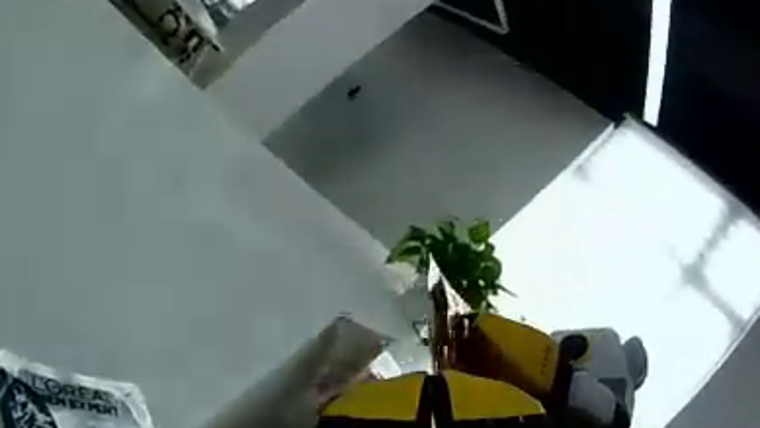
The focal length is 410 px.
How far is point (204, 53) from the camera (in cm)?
235.7
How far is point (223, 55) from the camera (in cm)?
248.2
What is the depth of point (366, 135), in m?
3.32
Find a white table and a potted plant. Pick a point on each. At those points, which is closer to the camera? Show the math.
White table: at (75, 159), depth ≈ 32.3 cm
Potted plant: at (454, 260), depth ≈ 122.7 cm
Comparison: 32.3 < 122.7
Answer: white table
